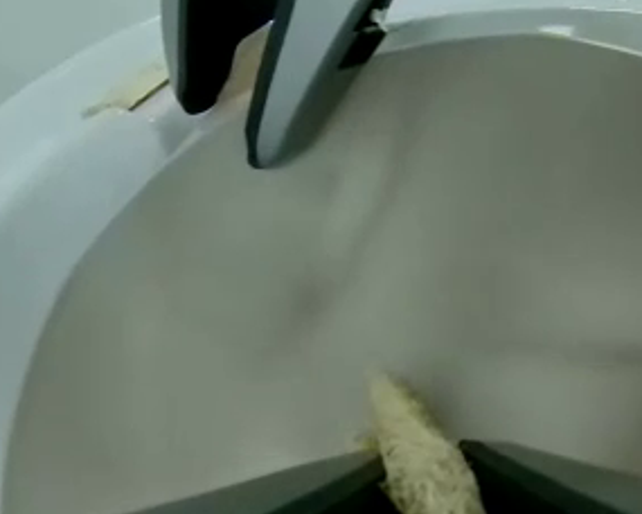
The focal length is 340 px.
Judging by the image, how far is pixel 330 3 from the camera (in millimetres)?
96

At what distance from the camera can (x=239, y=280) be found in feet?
0.566

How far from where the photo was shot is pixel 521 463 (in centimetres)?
7.1

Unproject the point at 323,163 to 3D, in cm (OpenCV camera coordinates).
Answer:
(0.0, -4.5, 16.6)

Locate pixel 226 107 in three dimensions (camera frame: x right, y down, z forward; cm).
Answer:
(-4.8, -7.2, 16.5)

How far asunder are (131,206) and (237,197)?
0.048 meters

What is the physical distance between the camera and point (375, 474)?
0.083 m

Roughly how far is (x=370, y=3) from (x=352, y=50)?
18mm

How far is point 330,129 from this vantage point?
0.523ft

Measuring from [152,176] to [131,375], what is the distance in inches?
3.40

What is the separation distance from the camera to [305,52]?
11.0 centimetres

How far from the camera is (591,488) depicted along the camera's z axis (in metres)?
0.048

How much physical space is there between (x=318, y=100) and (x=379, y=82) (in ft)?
0.129

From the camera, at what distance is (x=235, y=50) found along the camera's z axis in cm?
17.0

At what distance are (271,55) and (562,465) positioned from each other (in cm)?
16.0

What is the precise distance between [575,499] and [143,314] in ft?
0.561

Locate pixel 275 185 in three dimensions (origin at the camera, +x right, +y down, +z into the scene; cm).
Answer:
(-2.2, -3.4, 16.9)

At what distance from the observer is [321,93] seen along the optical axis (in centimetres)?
12.6
